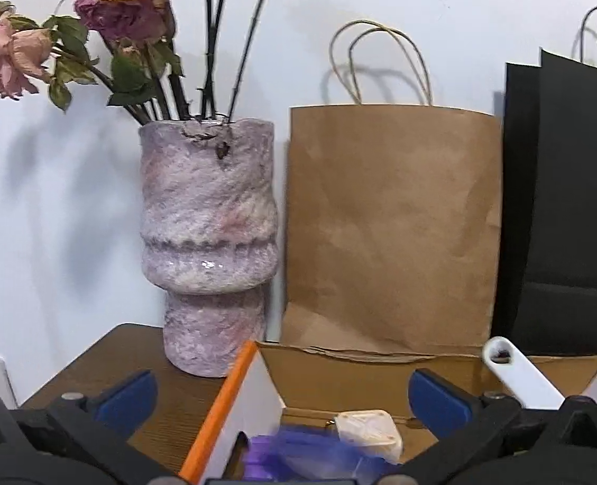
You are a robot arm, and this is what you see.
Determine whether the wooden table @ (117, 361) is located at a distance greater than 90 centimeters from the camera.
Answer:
Nope
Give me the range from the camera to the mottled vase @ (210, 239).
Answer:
That's 31.7 centimeters.
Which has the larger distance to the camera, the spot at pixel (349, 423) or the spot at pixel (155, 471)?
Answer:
The spot at pixel (349, 423) is further away.
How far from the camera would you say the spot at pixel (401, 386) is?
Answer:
About 30.0 centimeters from the camera.
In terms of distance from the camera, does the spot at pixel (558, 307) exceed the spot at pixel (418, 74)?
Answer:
Nope
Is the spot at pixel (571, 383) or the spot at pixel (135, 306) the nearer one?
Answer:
Pretty sure it's the spot at pixel (571, 383).
